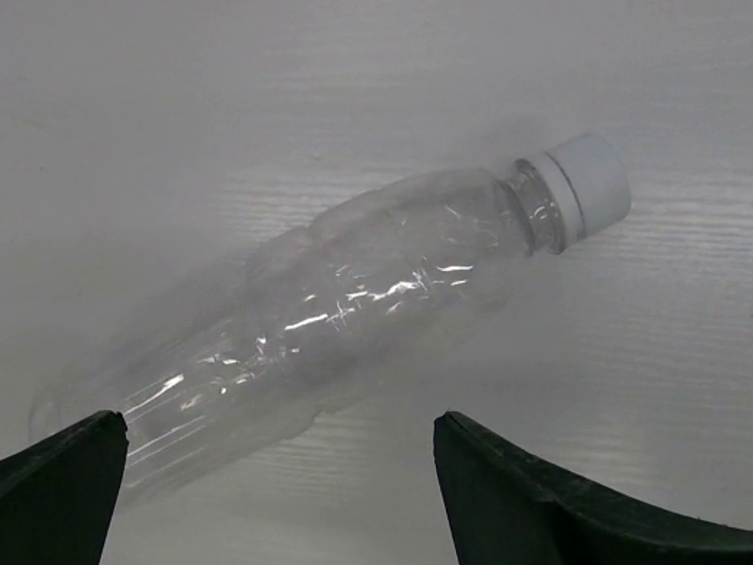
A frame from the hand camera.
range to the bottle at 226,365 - 24 centimeters.
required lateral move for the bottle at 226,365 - Left.
